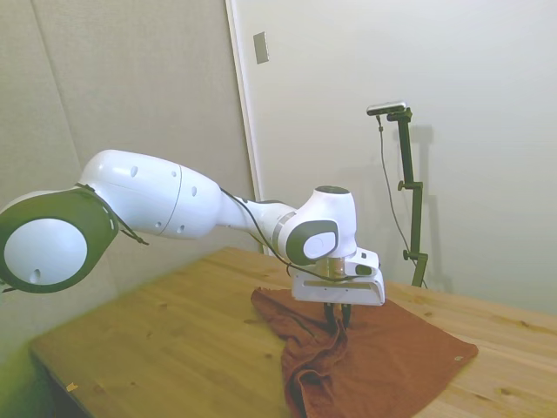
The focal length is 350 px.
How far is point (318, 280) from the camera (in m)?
0.736
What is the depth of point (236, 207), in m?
0.651
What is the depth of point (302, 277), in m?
0.741
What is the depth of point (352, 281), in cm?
71.6
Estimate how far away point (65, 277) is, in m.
0.366
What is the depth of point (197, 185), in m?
0.489
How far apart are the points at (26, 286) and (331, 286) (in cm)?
53.2
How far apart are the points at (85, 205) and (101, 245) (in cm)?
4.6
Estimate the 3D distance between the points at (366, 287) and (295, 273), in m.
0.149
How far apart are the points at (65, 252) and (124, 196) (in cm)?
10.4
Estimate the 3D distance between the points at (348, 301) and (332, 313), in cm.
5.1
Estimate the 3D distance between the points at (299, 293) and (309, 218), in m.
0.213
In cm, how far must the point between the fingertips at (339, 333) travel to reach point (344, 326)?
3.3
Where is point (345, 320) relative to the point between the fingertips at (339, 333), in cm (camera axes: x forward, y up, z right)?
-3.0, 4.1, 0.8
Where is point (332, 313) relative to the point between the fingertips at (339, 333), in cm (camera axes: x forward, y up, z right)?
-2.7, 5.5, -2.0
